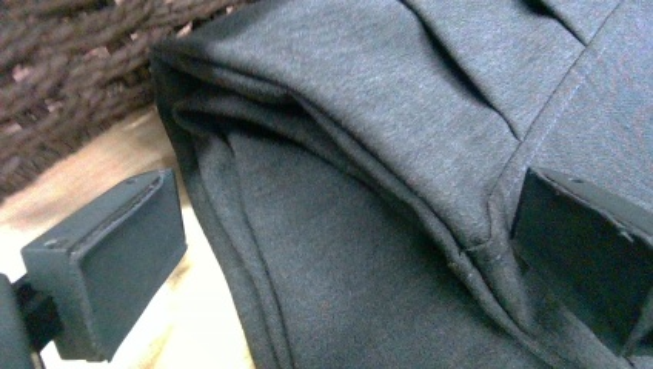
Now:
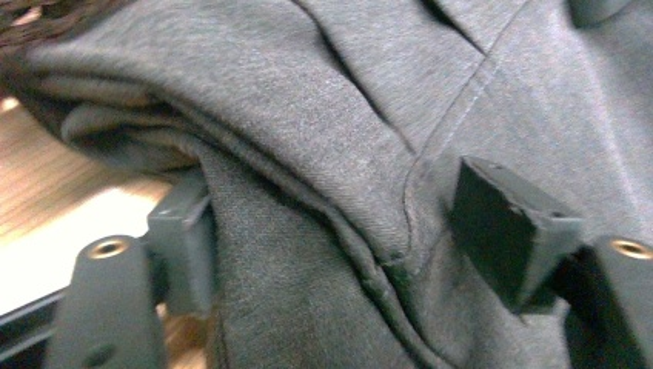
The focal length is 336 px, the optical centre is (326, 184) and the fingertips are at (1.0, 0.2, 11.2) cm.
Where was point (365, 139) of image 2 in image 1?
[454, 137]
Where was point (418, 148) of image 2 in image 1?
[521, 133]
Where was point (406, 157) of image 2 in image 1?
[508, 142]
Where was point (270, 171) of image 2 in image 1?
[371, 167]
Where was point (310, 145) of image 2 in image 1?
[406, 146]
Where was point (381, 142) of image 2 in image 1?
[472, 137]
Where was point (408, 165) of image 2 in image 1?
[510, 151]
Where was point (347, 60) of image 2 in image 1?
[450, 49]
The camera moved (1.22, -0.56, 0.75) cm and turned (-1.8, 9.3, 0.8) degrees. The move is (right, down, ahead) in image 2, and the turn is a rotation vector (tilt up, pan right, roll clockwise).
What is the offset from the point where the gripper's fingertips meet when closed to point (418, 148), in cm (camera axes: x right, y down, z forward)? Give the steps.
Match in image 1: (521, 133)
Lens distortion: small
With the camera's turn undone = (521, 133) rotated by (1.8, -9.3, -0.8) degrees = (454, 124)
Parallax in x = 454 - 418 = 36 px
Pixels from centre = 454 - 326 = 128 px
Depth = (focal length × move right - pixels from centre × move ahead) / parallax = (336 × 1.22 - 128 × 0.75) / 36 = (409.92 - 96) / 36 = 313.92 / 36 = 8.7 cm
Right of the camera = (x - centre x) × depth / focal length = (418 - 326) × 8.7 / 336 = 2.4 cm
Down from the camera = (y - centre y) × depth / focal length = (148 - 184) × 8.7 / 336 = -0.9 cm
From the fingertips = (right, down, depth) - fingertips = (2.4, -0.9, 8.7) - (1.0, 0.2, 11.2) = (1.4, -1.1, -2.5) cm
Would closing now pinch that exact spot? no
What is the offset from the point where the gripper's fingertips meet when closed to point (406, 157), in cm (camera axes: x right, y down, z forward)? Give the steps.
Match in image 1: (508, 142)
Lens distortion: small
With the camera's turn undone = (508, 142) rotated by (1.8, -9.3, -0.8) degrees = (443, 132)
Parallax in x = 443 - 406 = 37 px
Pixels from centre = 443 - 326 = 117 px
Depth = (focal length × move right - pixels from centre × move ahead) / parallax = (336 × 1.22 - 117 × 0.75) / 37 = (409.92 - 87.75) / 37 = 322.17 / 37 = 8.7 cm
Right of the camera = (x - centre x) × depth / focal length = (406 - 326) × 8.7 / 336 = 2.1 cm
Down from the camera = (y - centre y) × depth / focal length = (157 - 184) × 8.7 / 336 = -0.7 cm
From the fingertips = (right, down, depth) - fingertips = (2.1, -0.7, 8.7) - (1.0, 0.2, 11.2) = (1.1, -0.9, -2.5) cm
Would closing now pinch that exact spot? maybe
